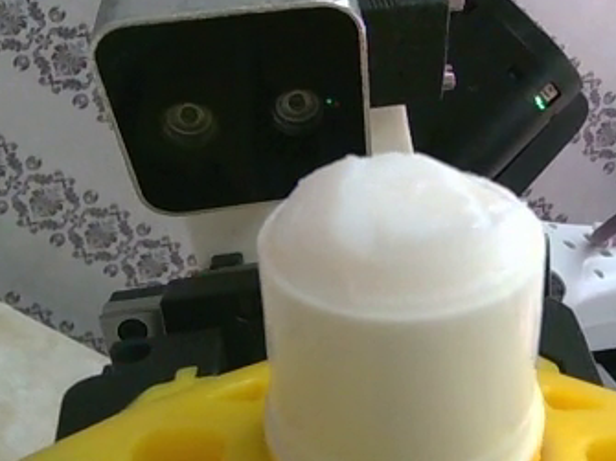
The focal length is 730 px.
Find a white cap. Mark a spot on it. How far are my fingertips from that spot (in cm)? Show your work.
Where the fingertips would meet: at (405, 400), depth ~ 9.4 cm
White cap: at (401, 263), depth ~ 5.5 cm
Ahead = object depth - fingertip depth = 5.5 - 9.4 = -3.9 cm
Right of the fingertips ~ -0.1 cm
Down from the fingertips ~ -2.5 cm
Distance = sqrt(ahead**2 + right**2 + down**2) = sqrt((-3.9)**2 + (-0.1)**2 + (-2.5)**2) = 4.6 cm
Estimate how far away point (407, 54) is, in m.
0.133
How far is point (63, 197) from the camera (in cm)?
69.2
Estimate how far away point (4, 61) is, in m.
0.641
